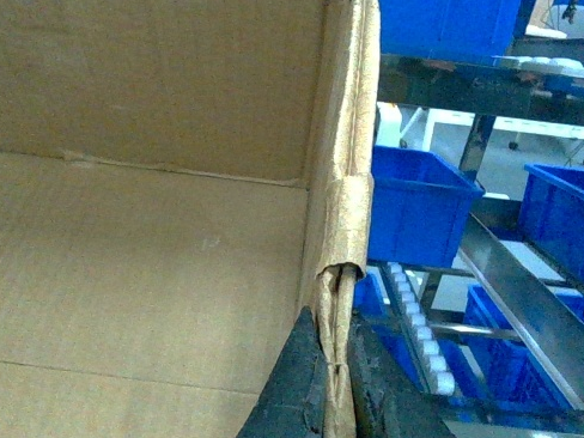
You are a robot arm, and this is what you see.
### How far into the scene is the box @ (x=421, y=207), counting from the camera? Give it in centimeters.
The camera is 92.5 cm from the box @ (x=421, y=207).

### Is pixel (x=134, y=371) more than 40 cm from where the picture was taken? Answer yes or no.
no

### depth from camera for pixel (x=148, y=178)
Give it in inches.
13.0 in from the camera.

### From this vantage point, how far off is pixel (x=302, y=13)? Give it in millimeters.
The camera is 221 mm from pixel (x=302, y=13).

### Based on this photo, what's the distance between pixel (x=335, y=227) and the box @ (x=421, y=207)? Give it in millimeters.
Estimated: 861 mm.

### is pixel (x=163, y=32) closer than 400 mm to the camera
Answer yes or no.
yes

